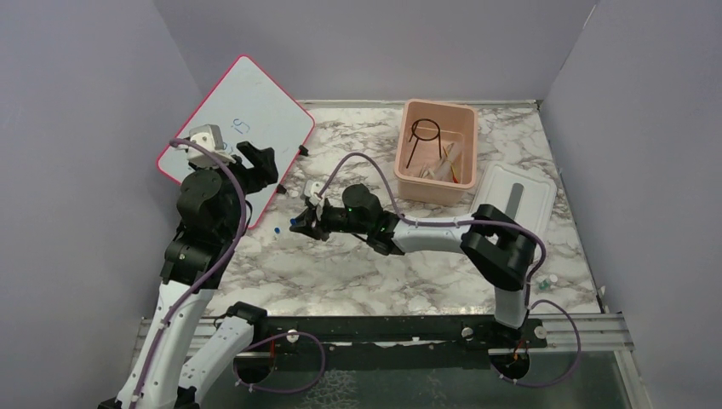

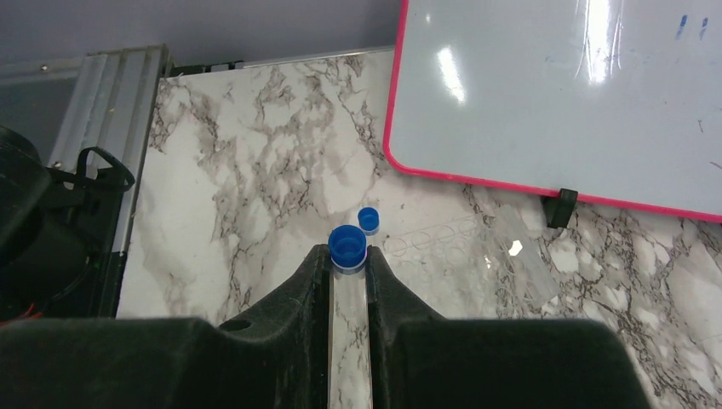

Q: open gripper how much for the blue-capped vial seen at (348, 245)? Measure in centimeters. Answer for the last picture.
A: 1.3
